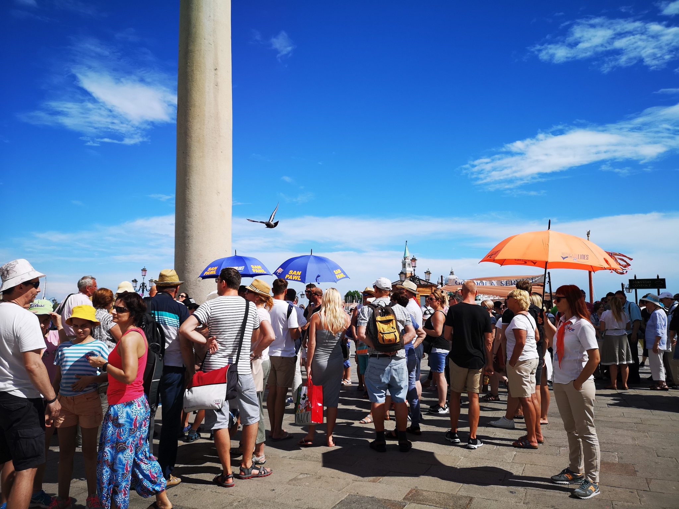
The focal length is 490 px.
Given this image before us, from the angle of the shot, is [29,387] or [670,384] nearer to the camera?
[29,387]

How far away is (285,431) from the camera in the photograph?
618 cm

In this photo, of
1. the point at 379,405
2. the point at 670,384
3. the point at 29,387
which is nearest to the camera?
the point at 29,387

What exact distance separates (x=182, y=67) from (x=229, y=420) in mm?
6609

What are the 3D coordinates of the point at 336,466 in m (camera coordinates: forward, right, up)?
(4.90, -0.03, -2.14)

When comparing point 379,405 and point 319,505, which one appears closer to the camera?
point 319,505

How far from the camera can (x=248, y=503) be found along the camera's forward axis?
392cm

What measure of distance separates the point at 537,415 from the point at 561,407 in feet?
4.42

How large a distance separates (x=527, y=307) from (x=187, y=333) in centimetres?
385

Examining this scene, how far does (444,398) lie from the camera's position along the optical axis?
7395 mm

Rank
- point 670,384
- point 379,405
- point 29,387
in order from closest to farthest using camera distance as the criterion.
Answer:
point 29,387
point 379,405
point 670,384

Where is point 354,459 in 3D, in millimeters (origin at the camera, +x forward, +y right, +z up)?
(5145, 160, -2168)

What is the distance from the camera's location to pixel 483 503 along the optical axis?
3.99 meters

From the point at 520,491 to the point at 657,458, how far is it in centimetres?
210

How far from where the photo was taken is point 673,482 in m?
4.50

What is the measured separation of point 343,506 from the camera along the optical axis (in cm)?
388

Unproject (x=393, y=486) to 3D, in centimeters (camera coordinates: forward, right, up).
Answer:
(434, 48, -207)

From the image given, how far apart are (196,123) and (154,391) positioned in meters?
5.44

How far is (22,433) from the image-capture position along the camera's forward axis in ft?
11.0

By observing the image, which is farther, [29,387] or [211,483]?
[211,483]

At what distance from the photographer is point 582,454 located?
180 inches

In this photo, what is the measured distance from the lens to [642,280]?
24.5 metres

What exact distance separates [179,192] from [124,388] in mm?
5482
